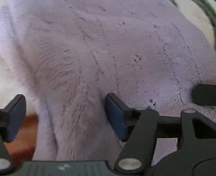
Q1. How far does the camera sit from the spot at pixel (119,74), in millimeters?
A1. 182 mm.

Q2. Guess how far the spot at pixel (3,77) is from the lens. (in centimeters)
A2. It's roughly 19.4 cm from the lens.

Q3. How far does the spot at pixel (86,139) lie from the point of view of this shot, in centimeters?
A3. Roughly 13.9 cm.

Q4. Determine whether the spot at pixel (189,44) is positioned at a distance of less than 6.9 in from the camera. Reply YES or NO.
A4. NO

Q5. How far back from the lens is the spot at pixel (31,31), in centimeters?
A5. 17.1 cm.

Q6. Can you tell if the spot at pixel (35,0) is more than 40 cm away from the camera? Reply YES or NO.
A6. NO

